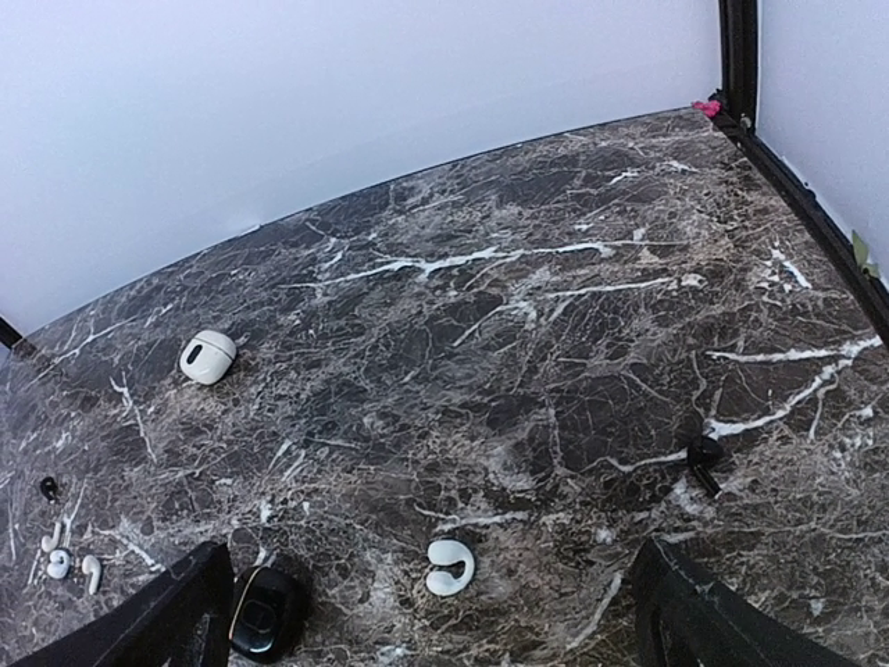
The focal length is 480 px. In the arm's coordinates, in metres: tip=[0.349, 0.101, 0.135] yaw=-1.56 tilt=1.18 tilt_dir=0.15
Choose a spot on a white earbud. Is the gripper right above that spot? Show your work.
White earbud: pixel (446, 552)
Where the gripper would land: (523, 625)
Offset right in the picture ≈ -0.034 m
Offset up in the picture ≈ 0.038 m
Picture right, in the arm's axes = (cos(yaw), sin(yaw)) = (cos(-1.56), sin(-1.56)) = (0.011, -1.000)
Picture up, in the arm's axes = (-sin(yaw), cos(yaw)) = (1.000, 0.011)
Move = offset right × picture right + offset up × picture up = -0.034 × (0.011, -1.000) + 0.038 × (1.000, 0.011) = (0.038, 0.034) m
New position = tip + move = (0.349, 0.101) + (0.038, 0.034) = (0.387, 0.135) m
Distance to move = √(0.038² + 0.034²) = 0.051 m
Lined up (within 0.02 m)? 0.051 ≥ 0.02, so no
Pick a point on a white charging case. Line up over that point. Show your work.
White charging case: pixel (204, 360)
Where the gripper would land: (523, 625)
Offset right in the picture ≈ -0.227 m
Offset up in the picture ≈ 0.190 m
Picture right, in the arm's axes = (cos(yaw), sin(yaw)) = (cos(-1.56), sin(-1.56)) = (0.011, -1.000)
Picture up, in the arm's axes = (-sin(yaw), cos(yaw)) = (1.000, 0.011)
Move = offset right × picture right + offset up × picture up = -0.227 × (0.011, -1.000) + 0.190 × (1.000, 0.011) = (0.188, 0.229) m
New position = tip + move = (0.349, 0.101) + (0.188, 0.229) = (0.537, 0.330) m
Distance to move = √(0.188² + 0.229²) = 0.296 m
Lined up before moving (within 0.02 m)? 0.296 ≥ 0.02, so no
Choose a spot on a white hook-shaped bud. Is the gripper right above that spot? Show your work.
White hook-shaped bud: pixel (90, 566)
Where the gripper would land: (523, 625)
Offset right in the picture ≈ -0.327 m
Offset up in the picture ≈ 0.021 m
Picture right, in the arm's axes = (cos(yaw), sin(yaw)) = (cos(-1.56), sin(-1.56)) = (0.011, -1.000)
Picture up, in the arm's axes = (-sin(yaw), cos(yaw)) = (1.000, 0.011)
Move = offset right × picture right + offset up × picture up = -0.327 × (0.011, -1.000) + 0.021 × (1.000, 0.011) = (0.017, 0.327) m
New position = tip + move = (0.349, 0.101) + (0.017, 0.327) = (0.366, 0.428) m
Distance to move = √(0.017² + 0.327²) = 0.327 m
Lined up (within 0.02 m)? 0.327 ≥ 0.02, so no
